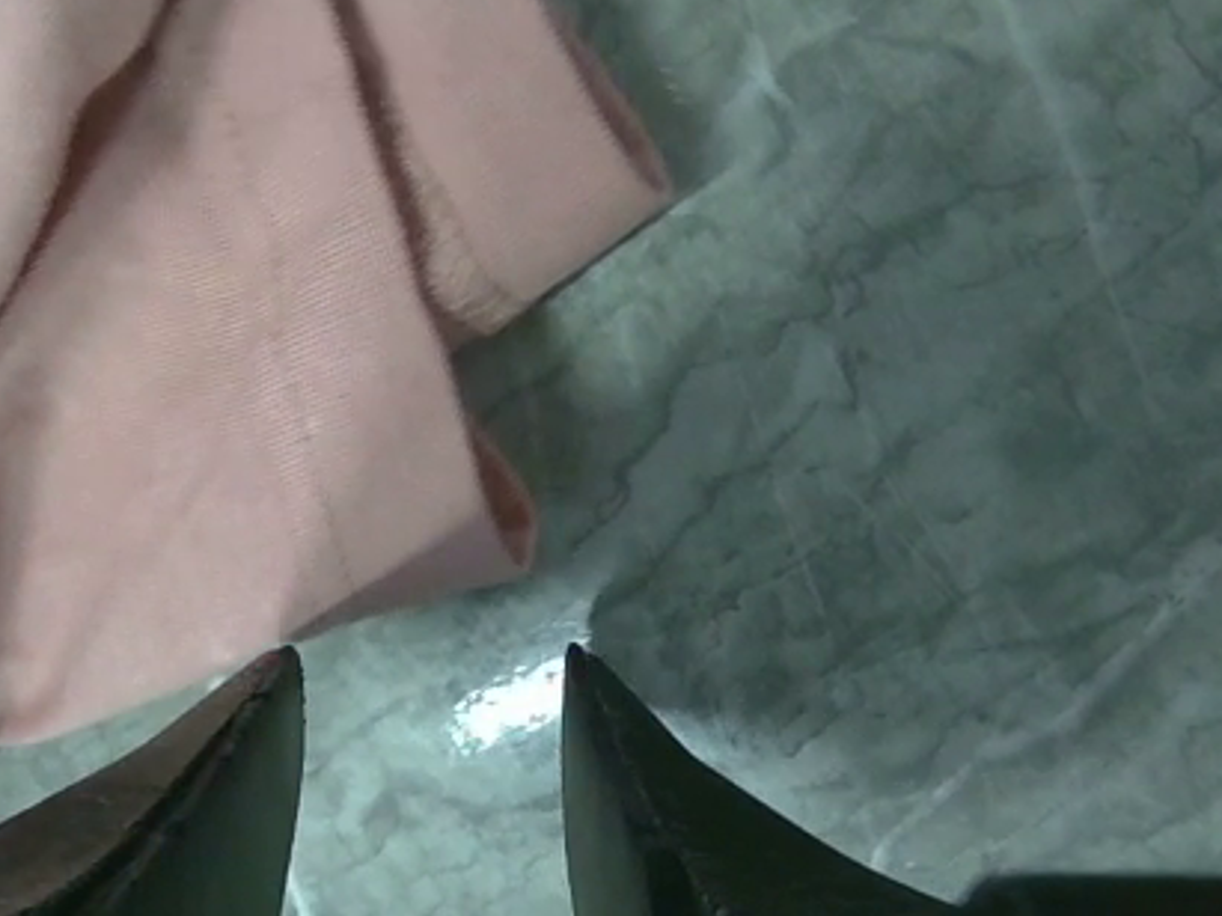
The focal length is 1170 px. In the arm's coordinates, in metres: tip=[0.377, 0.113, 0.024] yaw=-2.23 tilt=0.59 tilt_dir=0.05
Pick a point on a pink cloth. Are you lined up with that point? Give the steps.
Pink cloth: at (7, 218)
Going straight down, the gripper lands at: (461, 649)
Gap right in the image ≈ -0.046 m
Gap up in the image ≈ 0.057 m
Image right, in the arm's axes = (cos(yaw), sin(yaw)) = (cos(-2.23), sin(-2.23)) = (-0.612, -0.790)
Image up, in the arm's axes = (-sin(yaw), cos(yaw)) = (0.790, -0.612)
Move = gap right * image right + gap up * image up = -0.046 * (-0.612, -0.790) + 0.057 * (0.790, -0.612) = (0.073, 0.001) m
Goal = tip + move = (0.377, 0.113) + (0.073, 0.001) = (0.450, 0.114) m
Distance to move = sqrt(0.073^2 + 0.001^2) = 0.073 m
Lined up (within 0.02 m)? 0.073 >= 0.02, so no
